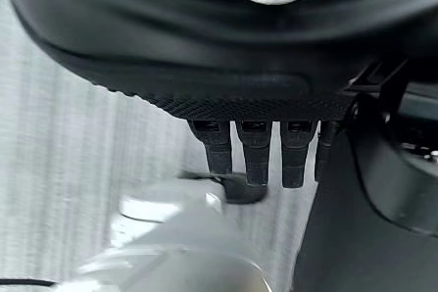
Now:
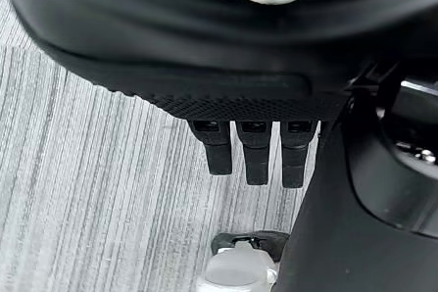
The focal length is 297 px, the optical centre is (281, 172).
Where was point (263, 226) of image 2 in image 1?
hidden
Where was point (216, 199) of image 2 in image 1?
[177, 137]
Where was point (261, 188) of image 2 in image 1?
hidden
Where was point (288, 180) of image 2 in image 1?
on the gripper
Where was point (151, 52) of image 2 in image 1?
on the gripper
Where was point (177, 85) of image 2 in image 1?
on the gripper
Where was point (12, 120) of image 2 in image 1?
out of view
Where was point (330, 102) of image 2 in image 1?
on the gripper
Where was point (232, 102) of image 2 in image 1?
on the gripper
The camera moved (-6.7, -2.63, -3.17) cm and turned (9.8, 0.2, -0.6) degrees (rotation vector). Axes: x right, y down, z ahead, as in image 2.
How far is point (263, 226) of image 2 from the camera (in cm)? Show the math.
In image 1: hidden, so can't triangulate
Depth by eye ≈ 61.9 cm
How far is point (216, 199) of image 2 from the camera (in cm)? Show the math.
In image 1: (177, 137)
Lens distortion: small
Without the rotation = (177, 137) rotated by (-9.8, -0.2, 0.6) degrees = (177, 187)
Parallax in x = 177 - 216 = -39 px
Pixels from centre = 177 - 281 = -104 px
Depth = (focal length · move right - pixels from centre · move ahead) / parallax = (297 · (-6.7) - (-104) · (-3.17)) / (-39) = (-1989.9 - 329.68) / (-39) = -2319.58 / (-39) = 59.5 cm
